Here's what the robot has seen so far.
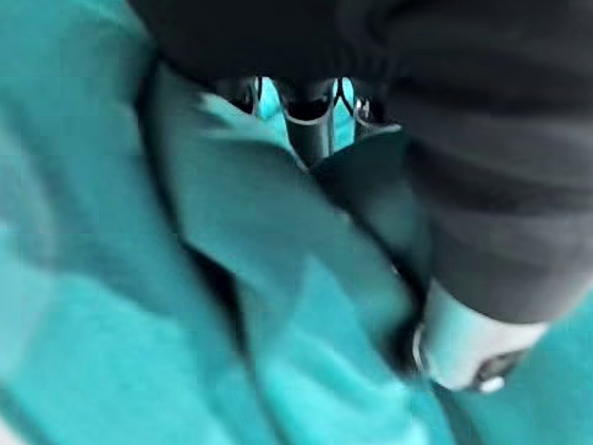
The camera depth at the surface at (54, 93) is 10.4 cm.
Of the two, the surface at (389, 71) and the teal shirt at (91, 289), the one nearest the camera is the surface at (389, 71).
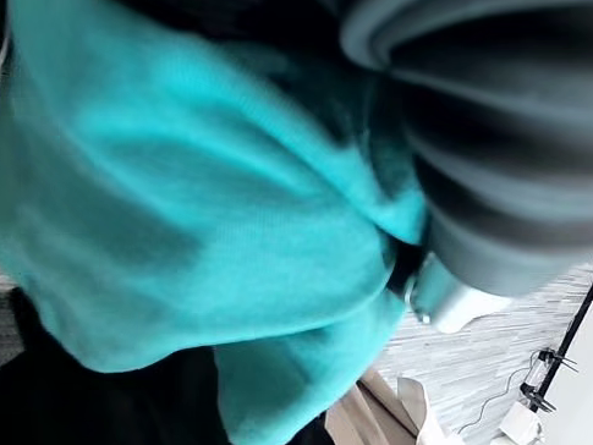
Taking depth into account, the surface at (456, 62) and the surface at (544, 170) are 2.5 cm apart.
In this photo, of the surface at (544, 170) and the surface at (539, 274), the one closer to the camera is the surface at (544, 170).
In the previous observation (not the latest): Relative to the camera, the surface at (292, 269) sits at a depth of 9.2 cm.
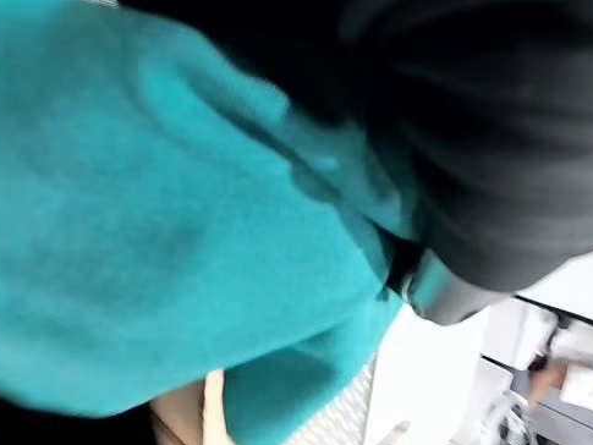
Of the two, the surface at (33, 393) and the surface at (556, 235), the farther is the surface at (33, 393).
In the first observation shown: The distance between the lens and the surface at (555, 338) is 8.6 cm.
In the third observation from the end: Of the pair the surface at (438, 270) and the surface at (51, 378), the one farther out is the surface at (51, 378).
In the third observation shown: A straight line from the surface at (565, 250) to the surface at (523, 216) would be 1.3 cm long.
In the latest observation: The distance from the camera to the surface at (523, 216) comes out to 6.4 cm.
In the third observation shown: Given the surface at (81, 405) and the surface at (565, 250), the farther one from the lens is the surface at (81, 405).
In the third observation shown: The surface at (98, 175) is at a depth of 9.5 cm.
